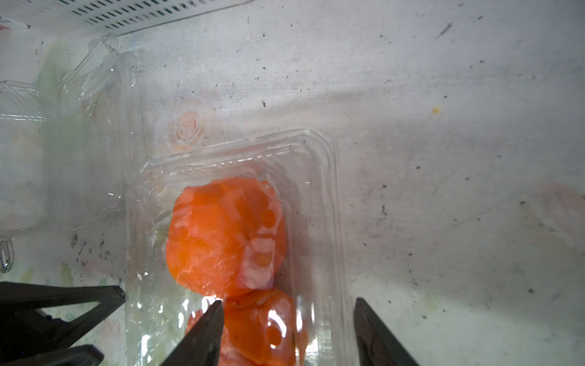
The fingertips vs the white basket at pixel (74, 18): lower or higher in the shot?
Lower
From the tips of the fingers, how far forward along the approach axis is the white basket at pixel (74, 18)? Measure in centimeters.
22.3 cm
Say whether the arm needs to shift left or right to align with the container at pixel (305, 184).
Right
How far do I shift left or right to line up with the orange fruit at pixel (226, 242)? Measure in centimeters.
Left: 3.6 cm
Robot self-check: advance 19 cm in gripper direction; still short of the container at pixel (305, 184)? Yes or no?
No
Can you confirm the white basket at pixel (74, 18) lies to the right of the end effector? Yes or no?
No
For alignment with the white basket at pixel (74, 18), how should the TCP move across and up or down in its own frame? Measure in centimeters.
Left: 24.3 cm; up: 14.7 cm
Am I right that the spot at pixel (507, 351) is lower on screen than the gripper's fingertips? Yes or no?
Yes
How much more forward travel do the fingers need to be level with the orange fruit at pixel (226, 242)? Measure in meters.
0.031 m
